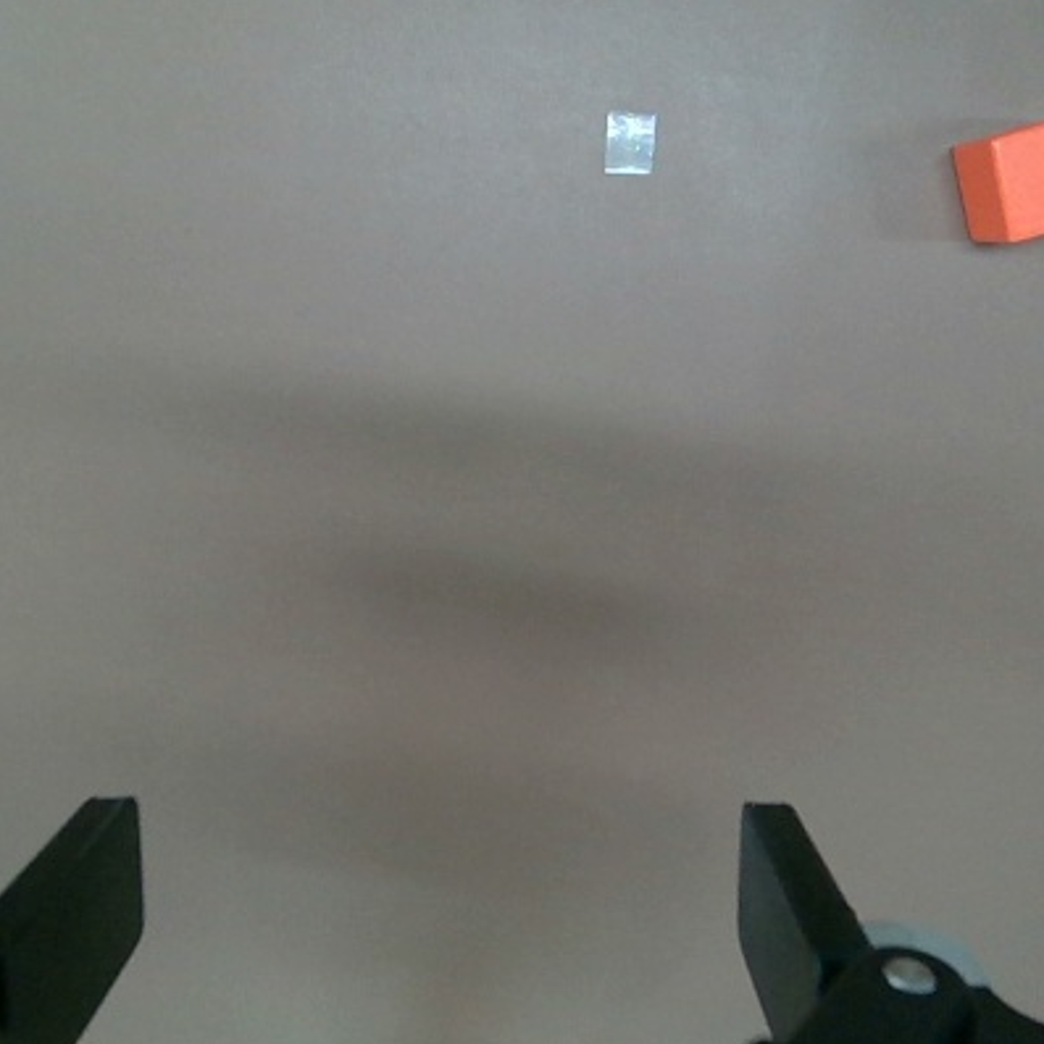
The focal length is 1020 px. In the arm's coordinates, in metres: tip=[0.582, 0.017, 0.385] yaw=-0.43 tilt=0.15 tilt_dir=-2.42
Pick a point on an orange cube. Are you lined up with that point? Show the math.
Orange cube: at (1034, 180)
Going straight down, the gripper lands at: (532, 394)
Offset right in the picture ≈ 0.235 m
Offset up in the picture ≈ 0.106 m
Picture right, in the arm's axes = (cos(yaw), sin(yaw)) = (cos(-0.43), sin(-0.43)) = (0.909, -0.417)
Picture up, in the arm's axes = (-sin(yaw), cos(yaw)) = (0.417, 0.909)
Move = offset right * picture right + offset up * picture up = 0.235 * (0.909, -0.417) + 0.106 * (0.417, 0.909) = (0.258, -0.002) m
New position = tip + move = (0.582, 0.017) + (0.258, -0.002) = (0.840, 0.015) m
Distance to move = sqrt(0.258^2 + (-0.002)^2) = 0.258 m
Lined up (within 0.02 m)? 0.258 >= 0.02, so no
